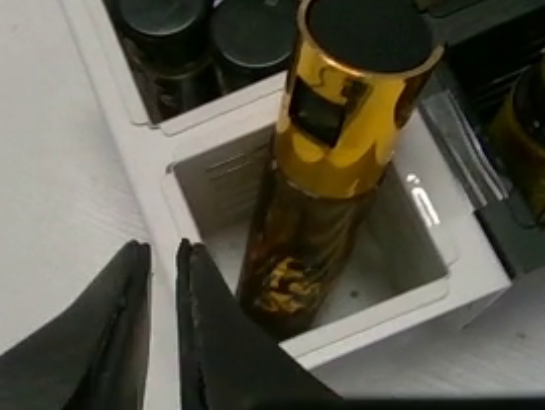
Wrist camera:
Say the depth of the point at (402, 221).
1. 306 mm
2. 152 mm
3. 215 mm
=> 1
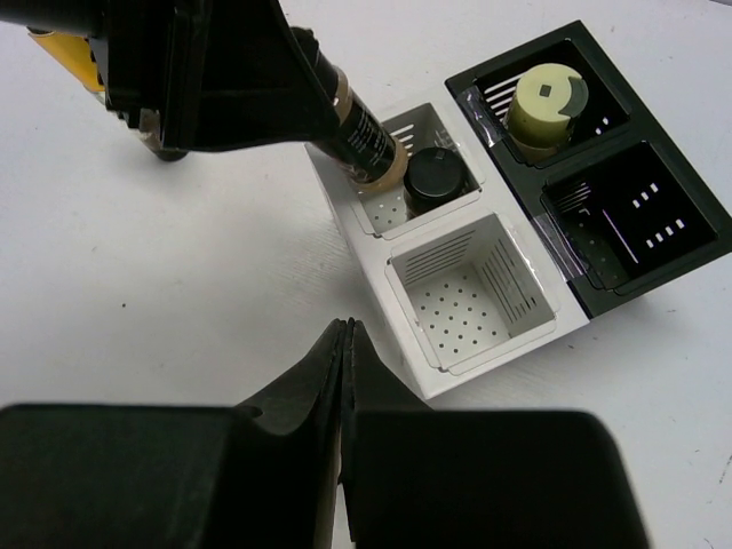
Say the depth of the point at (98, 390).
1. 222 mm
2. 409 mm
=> 2
